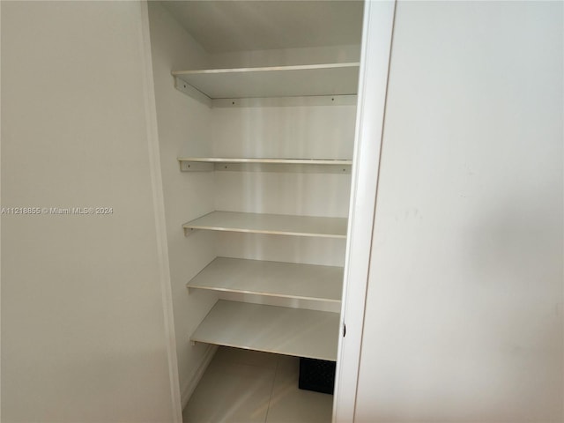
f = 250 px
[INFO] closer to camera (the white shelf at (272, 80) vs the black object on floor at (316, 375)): the white shelf
